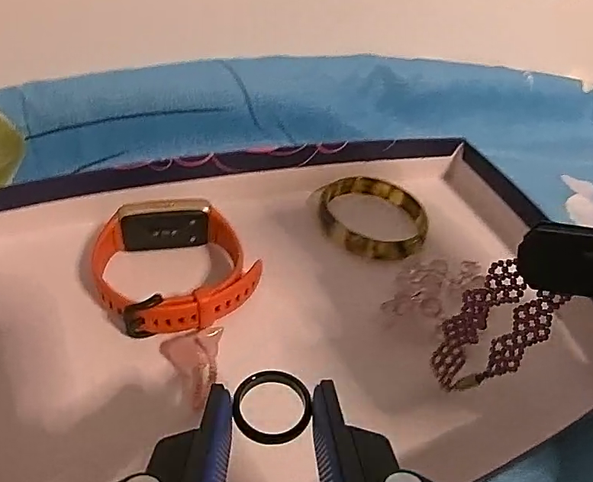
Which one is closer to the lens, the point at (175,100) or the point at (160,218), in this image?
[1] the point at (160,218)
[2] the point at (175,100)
1
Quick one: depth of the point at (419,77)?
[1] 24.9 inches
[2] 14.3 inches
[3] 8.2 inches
2
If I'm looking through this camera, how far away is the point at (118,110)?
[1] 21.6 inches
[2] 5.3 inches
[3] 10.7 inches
3
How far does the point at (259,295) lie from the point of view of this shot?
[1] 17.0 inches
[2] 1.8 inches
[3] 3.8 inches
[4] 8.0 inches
4
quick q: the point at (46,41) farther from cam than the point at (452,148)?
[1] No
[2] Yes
1
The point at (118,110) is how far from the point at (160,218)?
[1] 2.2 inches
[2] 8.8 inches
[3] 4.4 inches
3
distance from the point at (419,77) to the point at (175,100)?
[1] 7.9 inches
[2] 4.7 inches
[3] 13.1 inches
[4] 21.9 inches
1
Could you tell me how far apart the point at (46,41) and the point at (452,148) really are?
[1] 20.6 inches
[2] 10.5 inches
2
